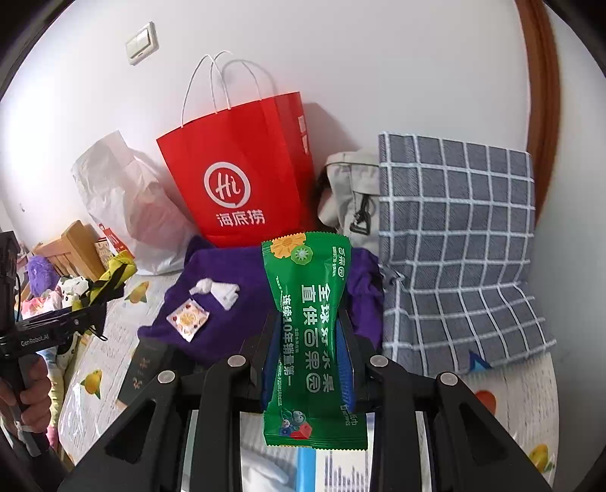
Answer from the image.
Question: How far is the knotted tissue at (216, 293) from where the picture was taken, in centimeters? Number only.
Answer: 37.6

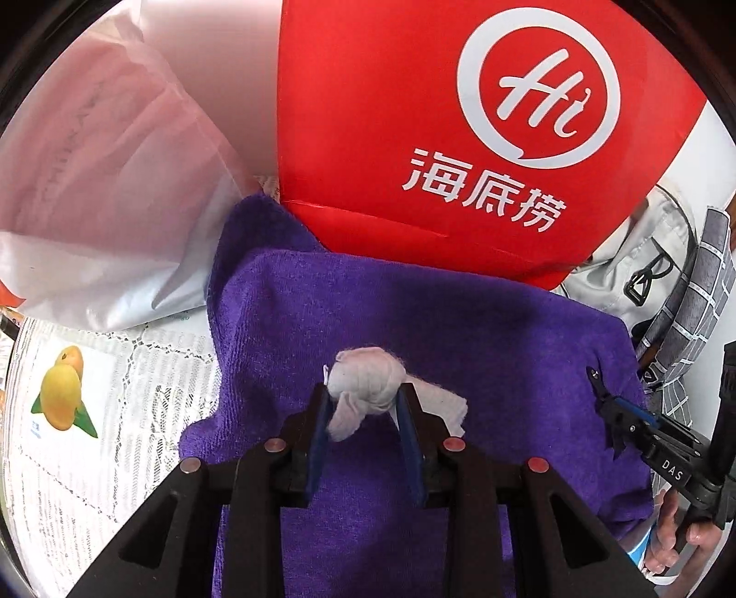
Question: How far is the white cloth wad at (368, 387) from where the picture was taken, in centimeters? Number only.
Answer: 11.6

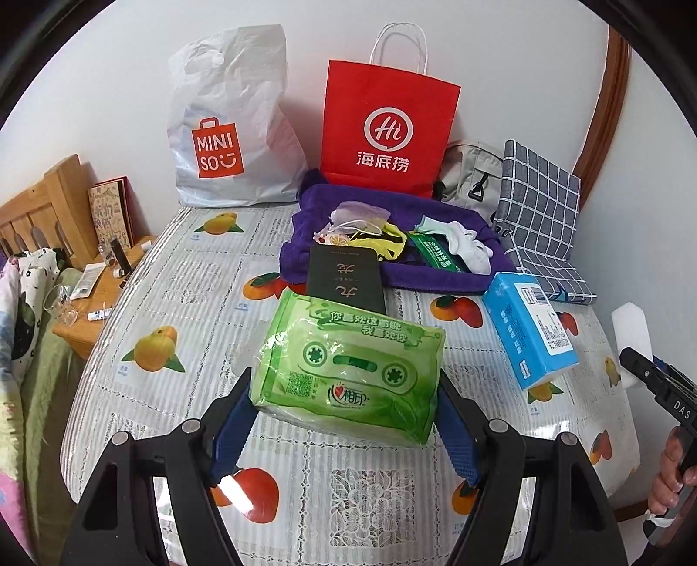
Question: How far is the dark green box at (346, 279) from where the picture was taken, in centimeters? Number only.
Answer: 27.2

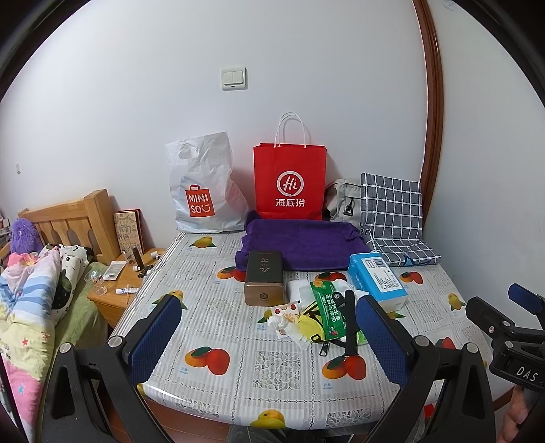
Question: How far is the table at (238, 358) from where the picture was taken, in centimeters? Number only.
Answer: 32.7

